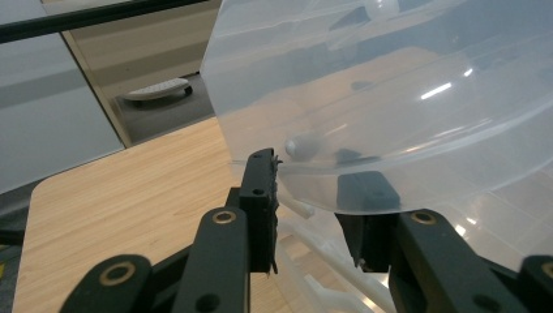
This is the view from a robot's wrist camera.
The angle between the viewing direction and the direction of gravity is 51°.
